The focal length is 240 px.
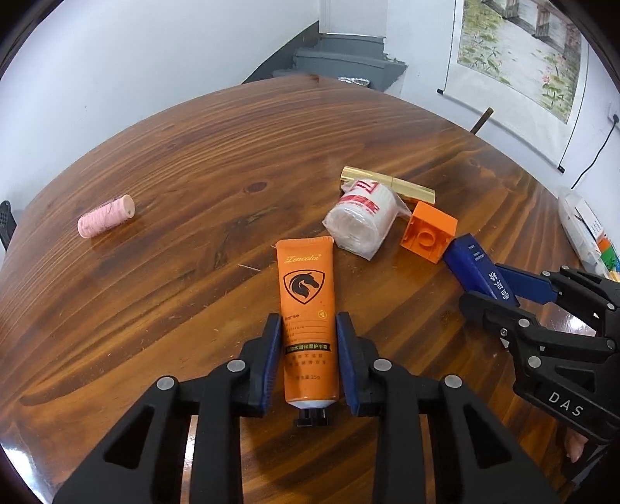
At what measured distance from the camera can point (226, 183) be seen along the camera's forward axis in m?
0.21

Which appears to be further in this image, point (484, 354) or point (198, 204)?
point (198, 204)

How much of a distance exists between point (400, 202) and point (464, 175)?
0.530 feet

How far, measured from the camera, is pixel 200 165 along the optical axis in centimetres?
23.7

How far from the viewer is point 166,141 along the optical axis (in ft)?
0.98

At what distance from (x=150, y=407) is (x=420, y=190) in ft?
0.68

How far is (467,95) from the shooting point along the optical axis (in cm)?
79.7

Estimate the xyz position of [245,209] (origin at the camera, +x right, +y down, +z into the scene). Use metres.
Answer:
(-0.049, -0.041, 0.188)

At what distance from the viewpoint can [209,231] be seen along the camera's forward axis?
174mm

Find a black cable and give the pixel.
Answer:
[597,151]

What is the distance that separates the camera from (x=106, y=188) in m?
0.23

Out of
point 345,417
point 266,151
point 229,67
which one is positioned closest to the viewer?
point 345,417

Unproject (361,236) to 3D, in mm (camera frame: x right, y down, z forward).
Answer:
(34, -14, 142)

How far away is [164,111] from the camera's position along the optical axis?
1.430 feet

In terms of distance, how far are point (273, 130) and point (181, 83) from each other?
154.1 centimetres

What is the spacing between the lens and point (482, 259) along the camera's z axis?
0.13m

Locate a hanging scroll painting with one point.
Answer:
[515,50]

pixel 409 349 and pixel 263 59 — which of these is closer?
pixel 409 349

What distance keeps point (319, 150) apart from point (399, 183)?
0.373 ft
